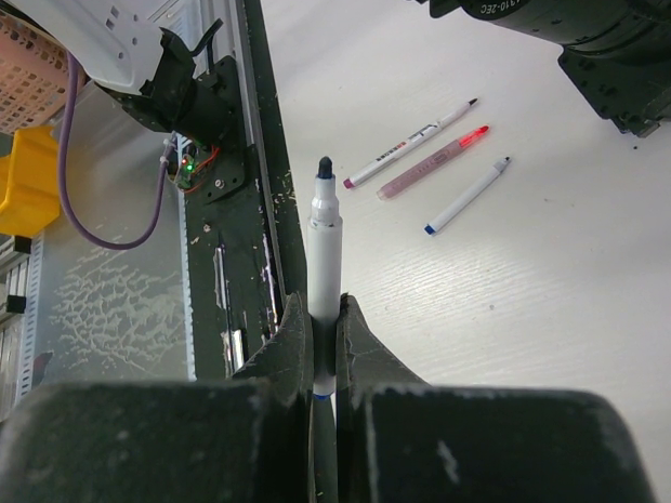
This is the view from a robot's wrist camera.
[request] which one closer to camera, the surface at [578, 366] or the surface at [432, 104]?
[reply] the surface at [578, 366]
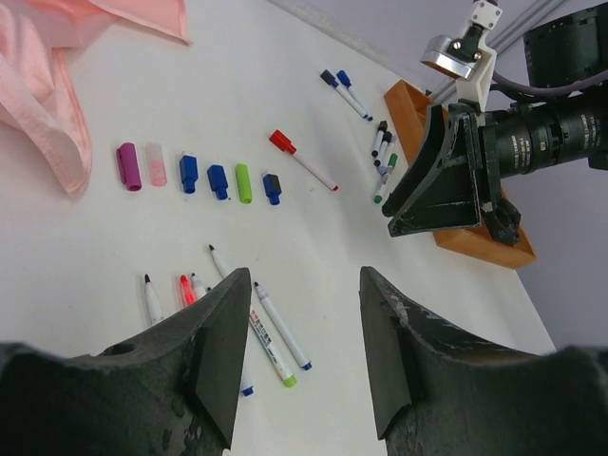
[request] which one closer to camera, the surface at [517, 348] or the surface at [312, 408]?
[reply] the surface at [312, 408]
